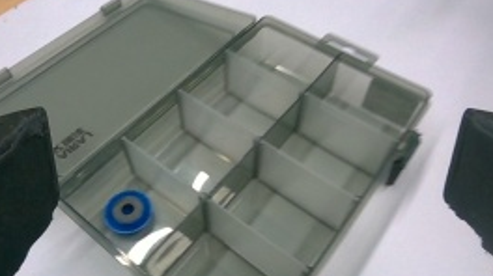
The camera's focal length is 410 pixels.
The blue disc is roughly 0.029 m across.
